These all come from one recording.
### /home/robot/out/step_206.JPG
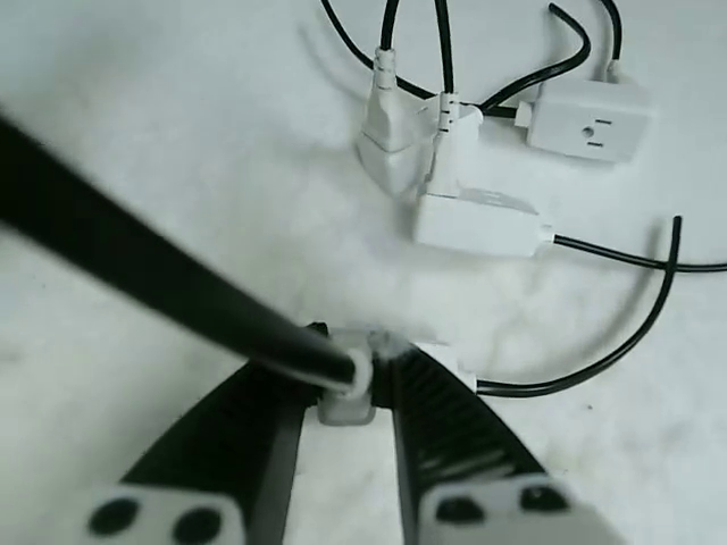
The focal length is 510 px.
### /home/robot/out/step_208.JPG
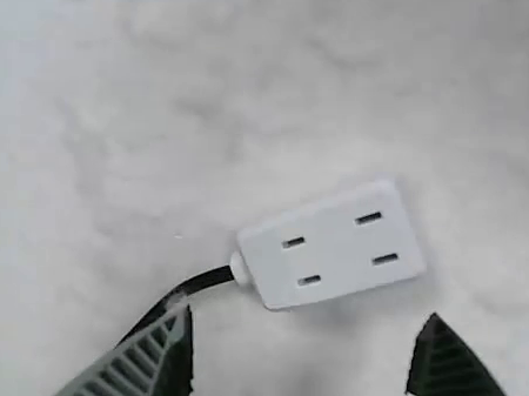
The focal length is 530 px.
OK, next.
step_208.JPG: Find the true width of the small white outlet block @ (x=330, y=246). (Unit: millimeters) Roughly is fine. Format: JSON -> {"answer_mm": 26}
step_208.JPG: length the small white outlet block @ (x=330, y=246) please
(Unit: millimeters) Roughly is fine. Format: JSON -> {"answer_mm": 47}
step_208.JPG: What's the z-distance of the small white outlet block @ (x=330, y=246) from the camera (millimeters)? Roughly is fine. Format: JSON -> {"answer_mm": 142}
